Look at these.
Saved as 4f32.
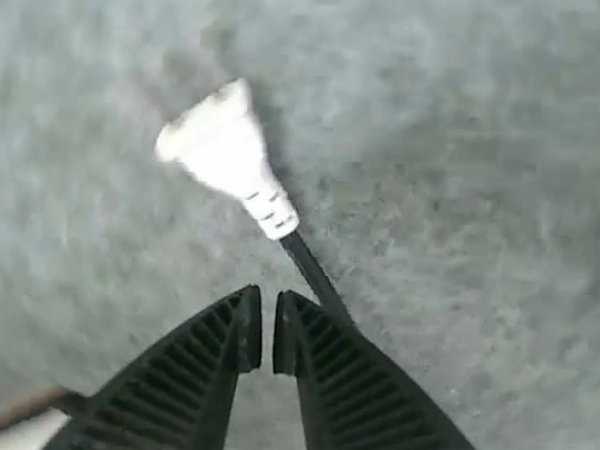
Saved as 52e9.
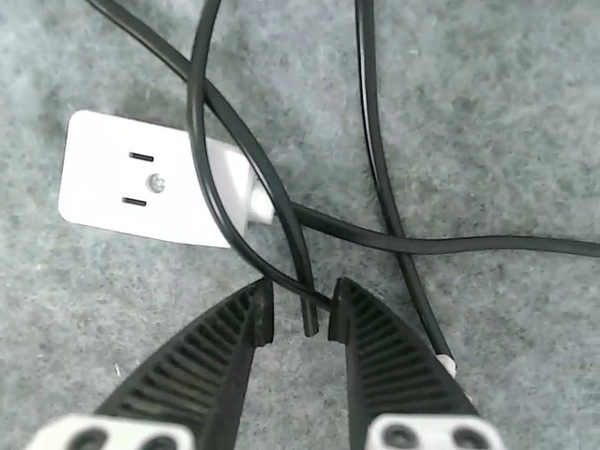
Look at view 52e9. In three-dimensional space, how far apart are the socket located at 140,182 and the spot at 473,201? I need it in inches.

around 4.0 inches

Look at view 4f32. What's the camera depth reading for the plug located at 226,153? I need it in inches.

around 4.9 inches

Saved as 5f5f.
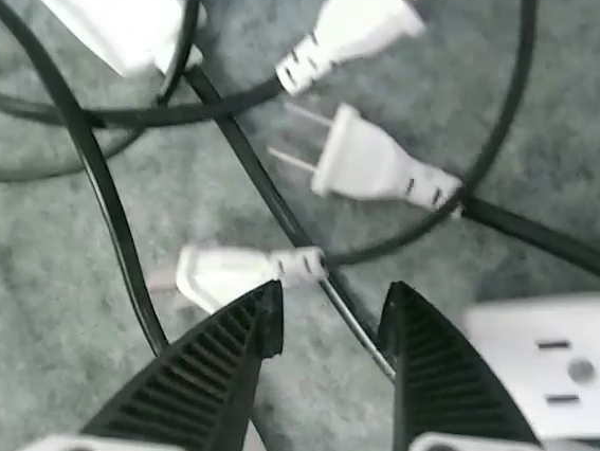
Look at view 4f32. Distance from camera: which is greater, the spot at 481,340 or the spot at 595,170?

the spot at 481,340

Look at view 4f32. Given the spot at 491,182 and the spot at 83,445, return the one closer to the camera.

the spot at 83,445

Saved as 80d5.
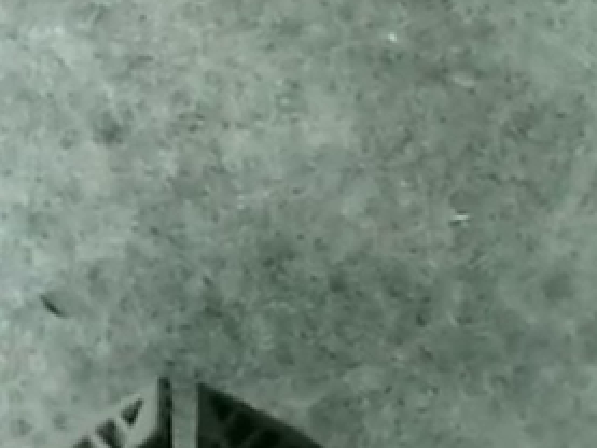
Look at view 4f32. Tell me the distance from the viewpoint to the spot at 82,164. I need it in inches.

around 5.5 inches

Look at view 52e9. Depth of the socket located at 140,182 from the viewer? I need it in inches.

around 4.4 inches

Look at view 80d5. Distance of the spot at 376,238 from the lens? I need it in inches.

around 6.0 inches

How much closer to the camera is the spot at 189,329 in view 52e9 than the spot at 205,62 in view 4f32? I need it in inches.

0.9 inches

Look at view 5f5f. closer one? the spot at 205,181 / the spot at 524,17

the spot at 524,17

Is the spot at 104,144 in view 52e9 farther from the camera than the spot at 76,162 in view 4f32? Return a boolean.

false

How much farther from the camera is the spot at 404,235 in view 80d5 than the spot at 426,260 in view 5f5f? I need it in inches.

0.8 inches

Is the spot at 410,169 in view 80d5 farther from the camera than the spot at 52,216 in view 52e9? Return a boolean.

true

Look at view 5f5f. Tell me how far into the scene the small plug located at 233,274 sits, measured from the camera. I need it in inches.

around 5.3 inches

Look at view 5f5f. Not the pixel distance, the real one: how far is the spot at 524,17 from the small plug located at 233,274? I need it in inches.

around 4.0 inches

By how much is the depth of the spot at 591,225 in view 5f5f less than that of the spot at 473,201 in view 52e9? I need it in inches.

0.8 inches

